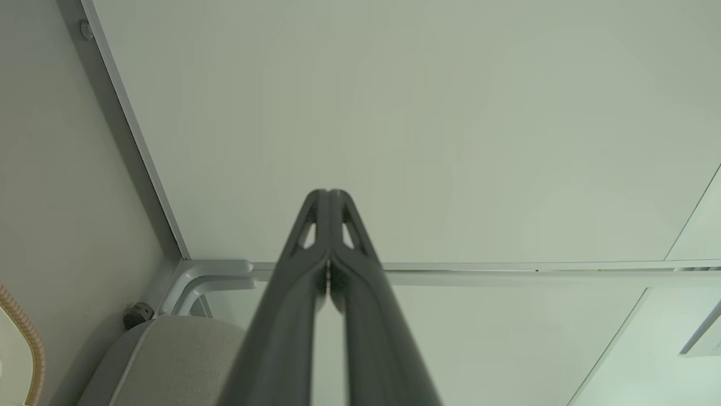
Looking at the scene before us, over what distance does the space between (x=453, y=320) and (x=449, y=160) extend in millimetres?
519

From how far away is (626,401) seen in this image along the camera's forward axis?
134.4cm

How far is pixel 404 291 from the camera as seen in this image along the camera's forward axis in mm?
977

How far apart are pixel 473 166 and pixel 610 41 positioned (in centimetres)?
28.9

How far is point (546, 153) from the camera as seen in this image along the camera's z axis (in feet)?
2.376

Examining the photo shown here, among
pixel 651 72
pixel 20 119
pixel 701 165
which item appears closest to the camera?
pixel 20 119

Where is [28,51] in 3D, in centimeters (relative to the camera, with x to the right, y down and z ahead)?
(-51.1, -23.3, 48.9)

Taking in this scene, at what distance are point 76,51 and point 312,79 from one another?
0.435 metres

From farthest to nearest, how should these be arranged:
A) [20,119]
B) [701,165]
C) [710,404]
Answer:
[710,404] > [701,165] > [20,119]

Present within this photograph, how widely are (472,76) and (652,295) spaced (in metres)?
0.777

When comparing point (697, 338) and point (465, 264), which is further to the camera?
point (697, 338)

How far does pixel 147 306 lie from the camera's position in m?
0.781

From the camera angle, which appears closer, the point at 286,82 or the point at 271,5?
the point at 271,5

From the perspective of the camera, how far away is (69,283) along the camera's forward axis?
23.50 inches

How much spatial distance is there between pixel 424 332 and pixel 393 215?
1.432 feet

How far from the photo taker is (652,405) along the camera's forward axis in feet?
4.483

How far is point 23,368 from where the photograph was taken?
371 mm

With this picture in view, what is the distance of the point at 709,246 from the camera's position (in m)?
0.880

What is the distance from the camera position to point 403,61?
2.009 feet

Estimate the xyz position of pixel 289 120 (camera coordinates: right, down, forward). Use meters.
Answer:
(-0.131, -0.155, 0.676)

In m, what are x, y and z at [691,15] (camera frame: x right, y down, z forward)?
(0.489, -0.277, 0.560)

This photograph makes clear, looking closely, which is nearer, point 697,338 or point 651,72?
point 651,72

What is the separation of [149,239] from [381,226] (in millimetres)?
554
